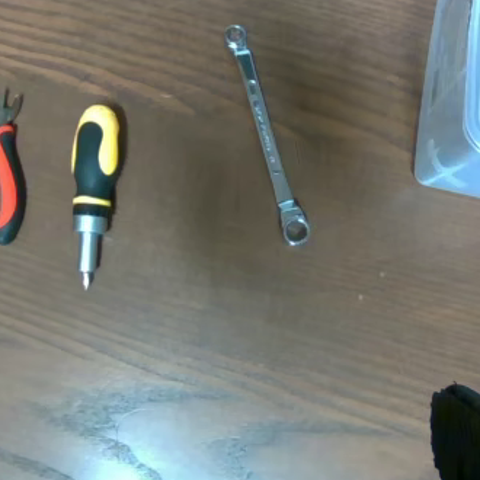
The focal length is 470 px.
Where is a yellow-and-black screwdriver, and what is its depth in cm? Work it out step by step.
Location: (95, 150)
Endpoints: (96, 105), (96, 268)
Size in pixels = 268 - 105 = 163 px
Real size ~ 10.6 cm
Distance = focal length * real size / size in pixels = 470 * 10.6 / 163 = 30.6 cm
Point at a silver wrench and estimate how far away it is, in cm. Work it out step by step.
Location: (296, 227)
Endpoints: (234, 25), (300, 245)
Size in pixels = sqrt((300 - 234)**2 + (245 - 25)**2) = 230 px
Real size ~ 16.6 cm
Distance = focal length * real size / size in pixels = 470 * 16.6 / 230 = 33.9 cm
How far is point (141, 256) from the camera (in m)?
0.32
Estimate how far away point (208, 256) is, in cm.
31.8
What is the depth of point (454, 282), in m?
0.31
